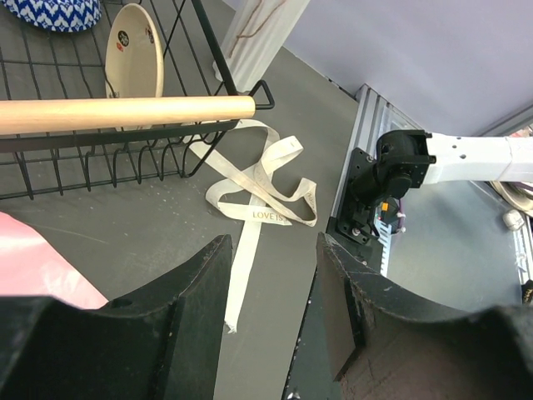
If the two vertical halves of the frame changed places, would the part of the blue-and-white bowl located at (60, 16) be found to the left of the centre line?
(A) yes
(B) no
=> (B)
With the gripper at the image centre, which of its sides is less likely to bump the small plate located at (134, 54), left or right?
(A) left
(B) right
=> (B)
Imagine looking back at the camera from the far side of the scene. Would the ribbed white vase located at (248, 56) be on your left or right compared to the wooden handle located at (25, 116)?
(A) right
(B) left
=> (B)
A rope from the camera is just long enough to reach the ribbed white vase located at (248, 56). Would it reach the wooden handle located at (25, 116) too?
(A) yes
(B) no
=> (A)
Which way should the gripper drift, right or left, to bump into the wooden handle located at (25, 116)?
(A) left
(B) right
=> (A)
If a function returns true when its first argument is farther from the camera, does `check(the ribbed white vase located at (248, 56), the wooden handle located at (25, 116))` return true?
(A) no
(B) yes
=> (B)
